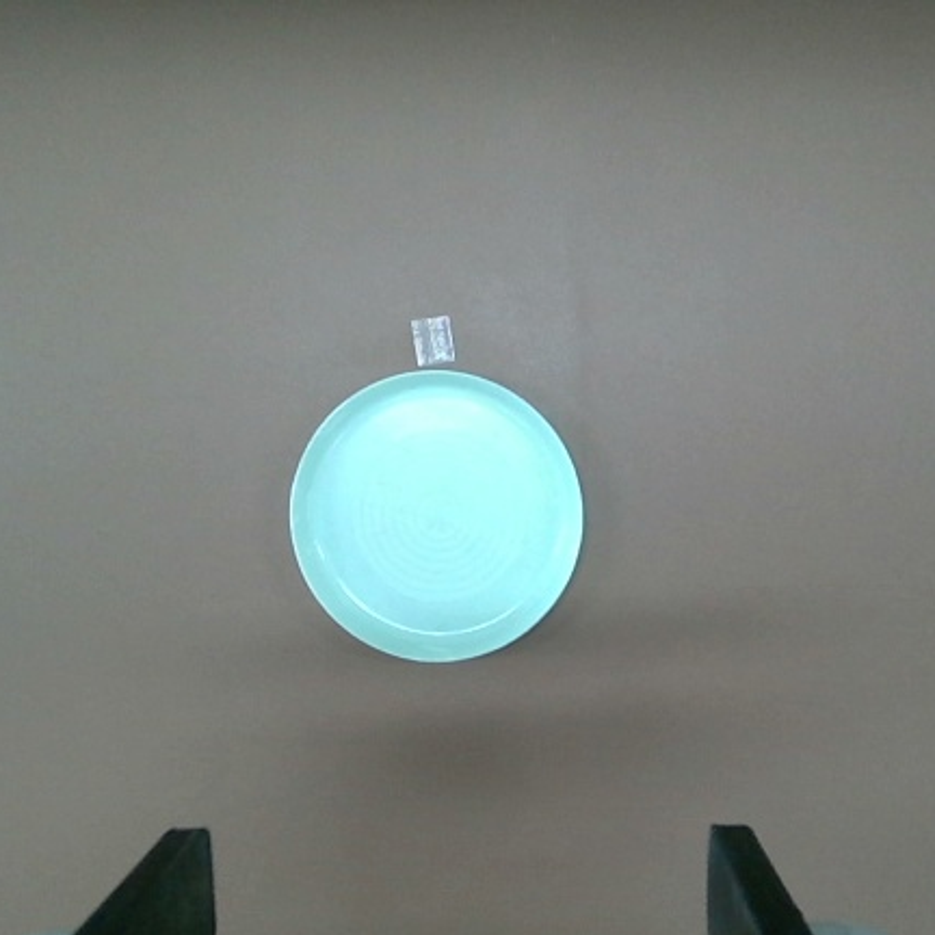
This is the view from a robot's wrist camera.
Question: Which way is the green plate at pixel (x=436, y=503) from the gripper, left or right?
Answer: Left.

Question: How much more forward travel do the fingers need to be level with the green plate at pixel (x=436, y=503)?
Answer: 383 mm.

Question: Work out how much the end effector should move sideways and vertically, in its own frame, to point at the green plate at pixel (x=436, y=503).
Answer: Left by 40 mm / up by 45 mm.

